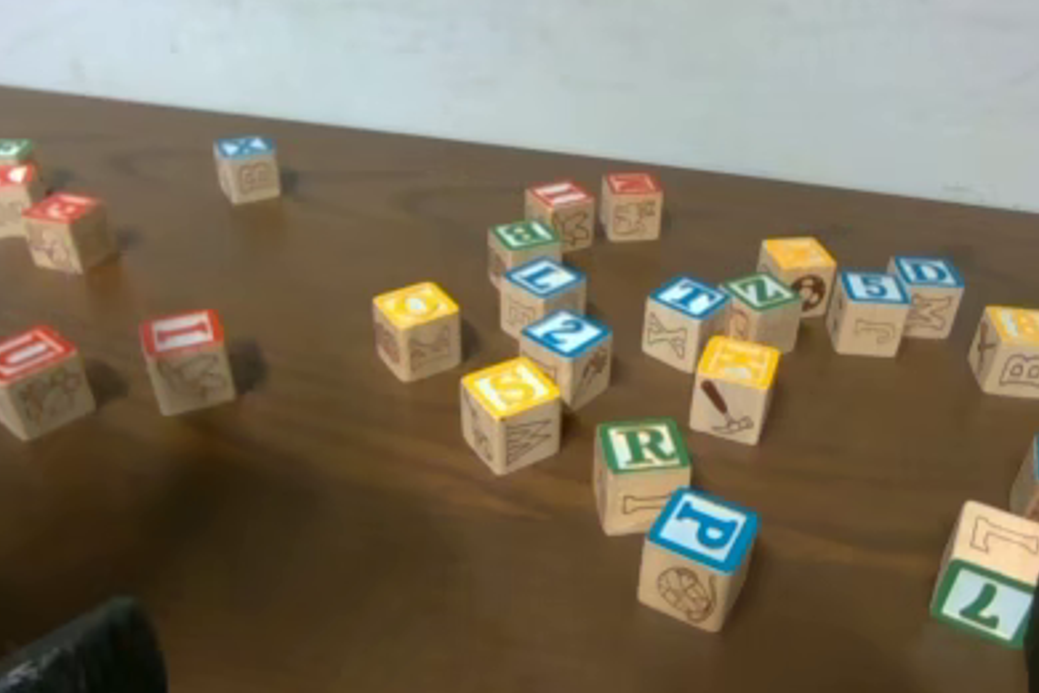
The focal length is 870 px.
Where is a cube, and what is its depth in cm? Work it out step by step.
Pixel: (693, 566)
Edges: (674, 616), (718, 498)
Span in pixels = √((718 - 674)² + (616 - 498)²) = 126 px
Actual span ≈ 4.1 cm
Depth = focal length · actual span / span in pixels = 870 · 4.1 / 126 = 28.3 cm
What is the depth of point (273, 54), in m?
0.621
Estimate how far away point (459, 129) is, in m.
0.624
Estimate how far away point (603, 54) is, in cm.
57.4
